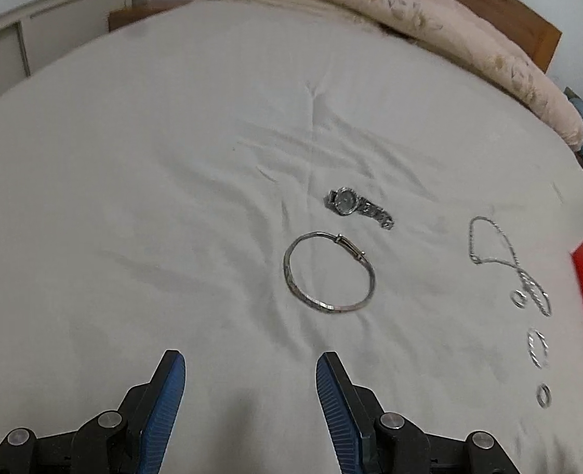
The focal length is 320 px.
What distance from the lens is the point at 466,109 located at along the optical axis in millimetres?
606

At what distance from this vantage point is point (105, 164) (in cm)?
25.9

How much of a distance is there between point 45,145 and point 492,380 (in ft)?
1.58

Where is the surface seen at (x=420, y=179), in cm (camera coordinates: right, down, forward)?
(14.6, -6.7, 33.7)

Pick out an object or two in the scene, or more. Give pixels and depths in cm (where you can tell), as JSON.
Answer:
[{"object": "bangle", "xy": [329, 279]}, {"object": "rumpled duvet", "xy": [415, 11]}, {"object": "watch", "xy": [360, 207], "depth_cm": 28.0}]

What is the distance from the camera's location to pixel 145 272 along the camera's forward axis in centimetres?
19.5

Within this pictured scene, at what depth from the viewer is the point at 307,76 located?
47.8 centimetres

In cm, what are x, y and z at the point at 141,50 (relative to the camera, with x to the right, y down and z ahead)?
(-27.3, -37.5, 49.8)

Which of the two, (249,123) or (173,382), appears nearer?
(173,382)

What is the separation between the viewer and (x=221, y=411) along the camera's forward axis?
15.0cm

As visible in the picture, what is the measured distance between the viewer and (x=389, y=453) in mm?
65

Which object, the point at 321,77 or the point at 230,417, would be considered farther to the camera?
the point at 321,77

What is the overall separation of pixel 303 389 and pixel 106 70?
543 mm

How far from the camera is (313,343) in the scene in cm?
18.8

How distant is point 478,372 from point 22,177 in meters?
0.44

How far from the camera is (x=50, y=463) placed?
0.05m

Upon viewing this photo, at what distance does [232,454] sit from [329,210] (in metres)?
0.20

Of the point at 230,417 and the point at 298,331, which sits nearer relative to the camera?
the point at 230,417
